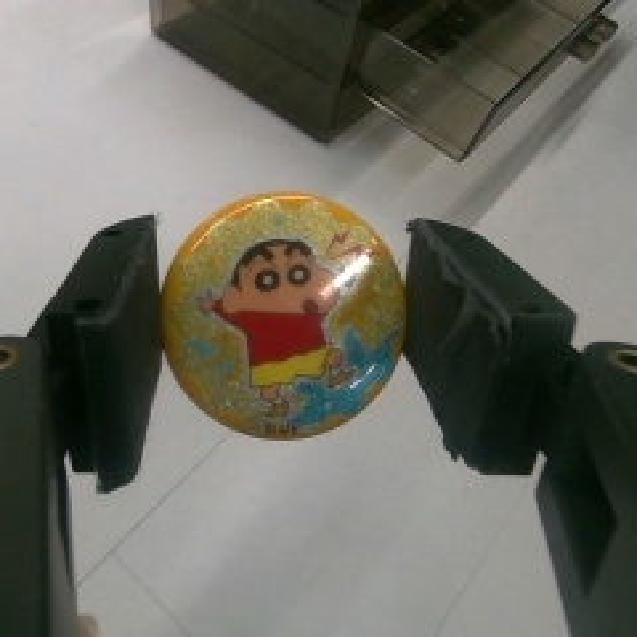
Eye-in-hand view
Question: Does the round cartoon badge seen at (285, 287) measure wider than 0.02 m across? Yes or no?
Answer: Yes.

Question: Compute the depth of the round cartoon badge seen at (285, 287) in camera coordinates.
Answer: 3.6 in.

